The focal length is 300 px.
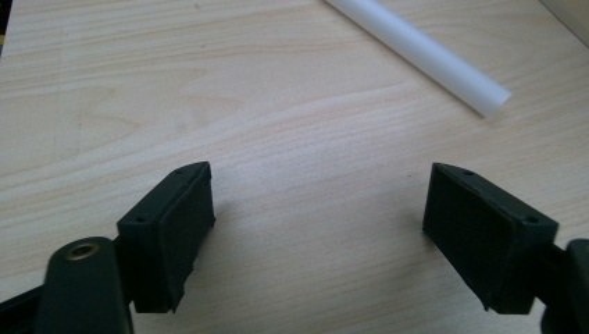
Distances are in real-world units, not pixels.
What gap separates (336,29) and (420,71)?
0.044 m

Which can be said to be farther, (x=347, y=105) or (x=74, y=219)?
(x=347, y=105)

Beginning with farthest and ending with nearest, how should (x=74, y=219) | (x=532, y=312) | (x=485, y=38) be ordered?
(x=485, y=38) → (x=74, y=219) → (x=532, y=312)

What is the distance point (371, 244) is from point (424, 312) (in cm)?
2.5

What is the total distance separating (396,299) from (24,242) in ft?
0.403

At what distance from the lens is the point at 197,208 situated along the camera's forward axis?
0.257 feet

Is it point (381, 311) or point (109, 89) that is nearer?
point (381, 311)

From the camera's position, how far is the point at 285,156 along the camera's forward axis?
115 mm

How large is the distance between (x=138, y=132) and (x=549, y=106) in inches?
6.70

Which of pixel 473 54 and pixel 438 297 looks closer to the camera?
pixel 438 297

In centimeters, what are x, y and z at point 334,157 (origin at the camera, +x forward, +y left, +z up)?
(11.5, -1.5, 0.4)

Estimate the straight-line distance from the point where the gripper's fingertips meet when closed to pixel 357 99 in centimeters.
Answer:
4.2

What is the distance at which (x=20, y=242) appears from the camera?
100 millimetres

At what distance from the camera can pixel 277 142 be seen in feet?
0.385

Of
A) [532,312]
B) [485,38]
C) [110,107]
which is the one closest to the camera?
[532,312]

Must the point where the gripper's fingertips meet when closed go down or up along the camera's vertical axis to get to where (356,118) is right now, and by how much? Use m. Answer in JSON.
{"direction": "up", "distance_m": 0.027}

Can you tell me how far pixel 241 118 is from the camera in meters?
0.122

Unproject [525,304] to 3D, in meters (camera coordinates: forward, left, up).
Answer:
(0.064, -0.050, -0.029)

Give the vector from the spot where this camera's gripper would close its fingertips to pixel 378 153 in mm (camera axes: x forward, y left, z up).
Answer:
(2, -23, 13)

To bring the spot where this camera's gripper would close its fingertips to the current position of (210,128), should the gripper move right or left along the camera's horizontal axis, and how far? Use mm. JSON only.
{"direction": "left", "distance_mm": 43}

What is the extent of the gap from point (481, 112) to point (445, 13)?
0.062m

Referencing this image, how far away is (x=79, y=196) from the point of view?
0.107 meters

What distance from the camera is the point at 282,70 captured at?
0.439ft

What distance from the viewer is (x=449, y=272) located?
0.318 feet

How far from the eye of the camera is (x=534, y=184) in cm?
11.1

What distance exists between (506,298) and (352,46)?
116mm

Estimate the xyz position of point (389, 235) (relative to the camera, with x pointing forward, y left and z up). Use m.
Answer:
(0.102, -0.032, -0.023)
